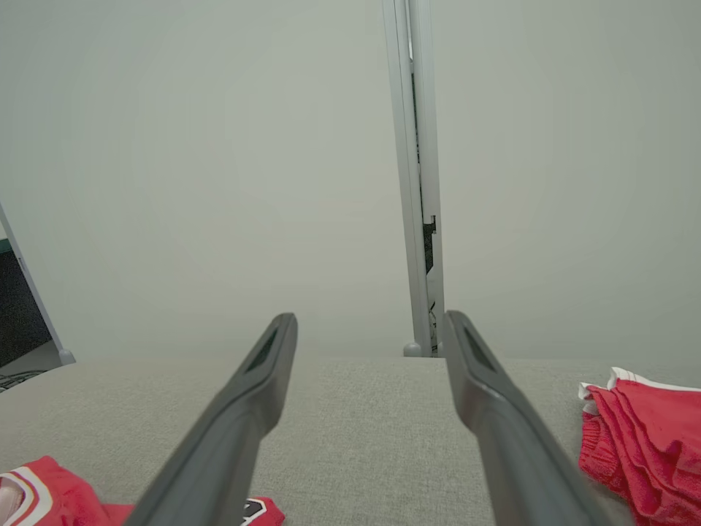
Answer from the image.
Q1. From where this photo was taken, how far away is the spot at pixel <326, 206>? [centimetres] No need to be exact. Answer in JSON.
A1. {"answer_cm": 70}

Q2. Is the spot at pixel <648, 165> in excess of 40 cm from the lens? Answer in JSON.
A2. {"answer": true}

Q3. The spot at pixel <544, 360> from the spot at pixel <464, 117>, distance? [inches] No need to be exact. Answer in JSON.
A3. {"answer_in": 16}

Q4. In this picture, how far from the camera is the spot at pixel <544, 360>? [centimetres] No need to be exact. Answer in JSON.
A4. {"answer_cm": 40}

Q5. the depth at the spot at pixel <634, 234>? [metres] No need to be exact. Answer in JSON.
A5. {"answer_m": 0.57}

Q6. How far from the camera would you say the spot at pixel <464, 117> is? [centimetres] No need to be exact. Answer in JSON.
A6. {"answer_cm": 60}

